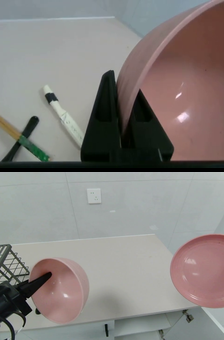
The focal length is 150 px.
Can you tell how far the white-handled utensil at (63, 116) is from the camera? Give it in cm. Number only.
35.0

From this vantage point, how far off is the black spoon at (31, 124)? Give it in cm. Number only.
31.3

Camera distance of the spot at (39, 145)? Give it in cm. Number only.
29.7

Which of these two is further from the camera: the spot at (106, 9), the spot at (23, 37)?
spot at (106, 9)

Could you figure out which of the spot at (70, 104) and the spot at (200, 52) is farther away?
spot at (70, 104)

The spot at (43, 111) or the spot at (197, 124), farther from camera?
spot at (43, 111)

